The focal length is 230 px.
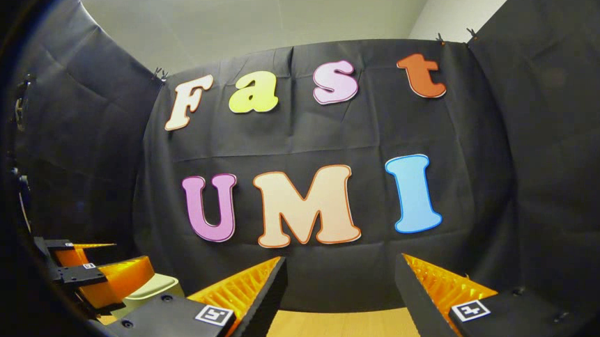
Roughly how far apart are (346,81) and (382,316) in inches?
41.62

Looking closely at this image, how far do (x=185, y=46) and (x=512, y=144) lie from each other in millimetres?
3252

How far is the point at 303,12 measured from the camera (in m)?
1.819

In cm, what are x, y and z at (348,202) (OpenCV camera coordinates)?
(15.7, 13.1, 71.5)

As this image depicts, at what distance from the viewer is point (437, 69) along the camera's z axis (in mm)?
777

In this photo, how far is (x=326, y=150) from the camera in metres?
0.786

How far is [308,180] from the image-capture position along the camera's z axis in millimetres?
771

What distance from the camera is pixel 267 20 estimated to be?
1908mm

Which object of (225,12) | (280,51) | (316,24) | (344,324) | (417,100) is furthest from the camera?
(316,24)

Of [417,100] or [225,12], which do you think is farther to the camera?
[225,12]

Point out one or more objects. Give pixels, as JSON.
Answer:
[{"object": "bin", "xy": [155, 290]}]

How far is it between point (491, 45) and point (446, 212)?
951 mm

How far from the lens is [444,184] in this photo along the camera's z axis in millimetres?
638

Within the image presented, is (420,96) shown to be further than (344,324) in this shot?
Yes

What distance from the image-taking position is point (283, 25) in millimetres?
2006

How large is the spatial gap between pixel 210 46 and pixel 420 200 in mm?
2896

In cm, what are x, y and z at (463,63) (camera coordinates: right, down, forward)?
(77.2, -58.7, 73.9)

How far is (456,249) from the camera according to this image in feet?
1.858
